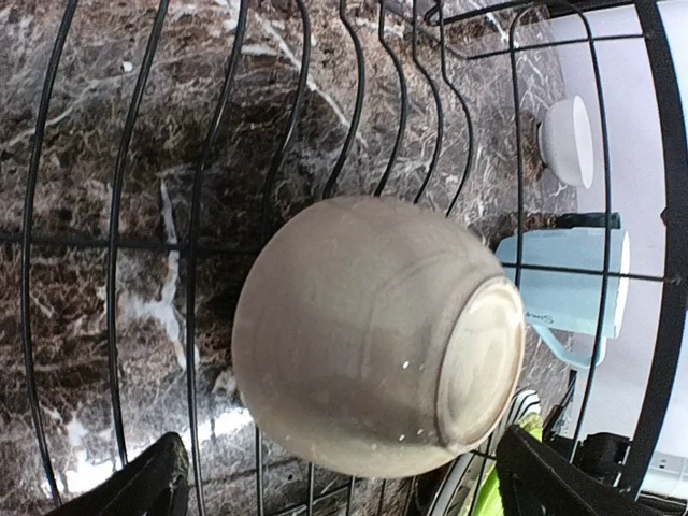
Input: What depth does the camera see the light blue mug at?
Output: Approximately 23.1 cm
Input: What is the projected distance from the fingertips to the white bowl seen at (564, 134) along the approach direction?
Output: Approximately 29.3 cm
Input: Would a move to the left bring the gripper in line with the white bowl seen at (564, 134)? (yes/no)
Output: No
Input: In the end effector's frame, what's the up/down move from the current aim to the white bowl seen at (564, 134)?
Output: Up: 7.6 cm
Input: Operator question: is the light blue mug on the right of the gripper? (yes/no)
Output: Yes
